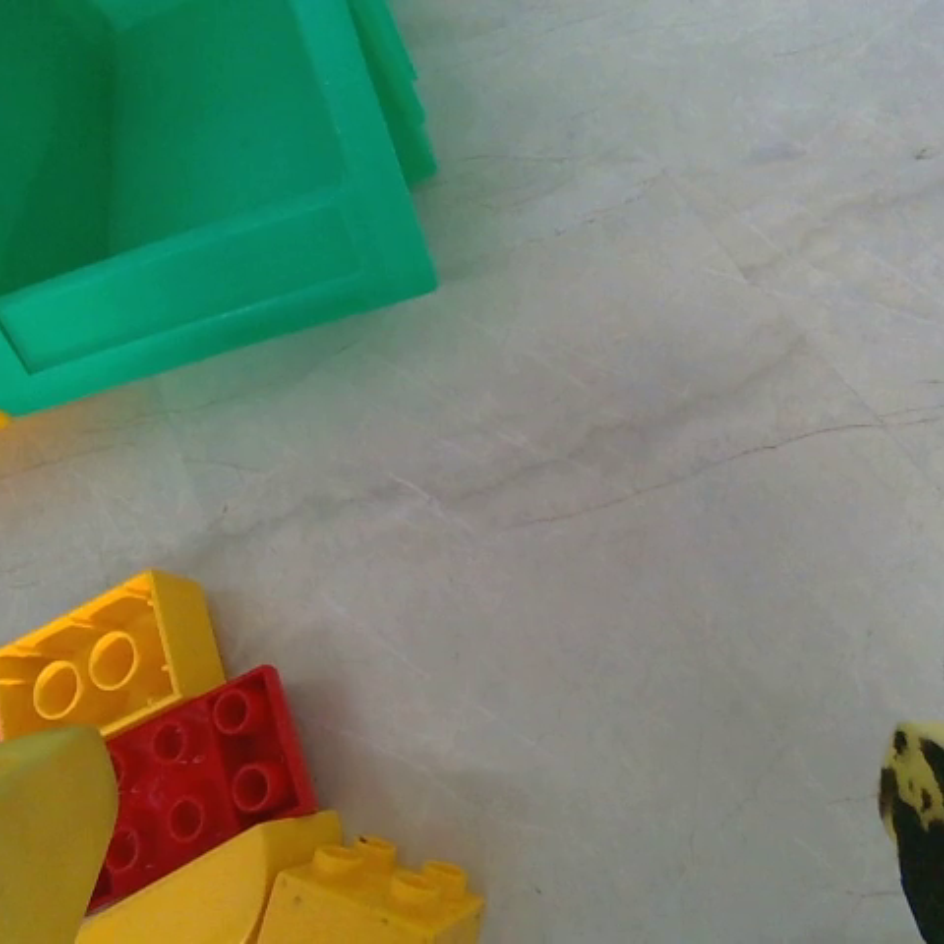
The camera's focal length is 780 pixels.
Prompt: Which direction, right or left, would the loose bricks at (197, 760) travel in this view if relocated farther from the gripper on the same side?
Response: left

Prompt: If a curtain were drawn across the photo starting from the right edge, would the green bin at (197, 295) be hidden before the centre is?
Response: no

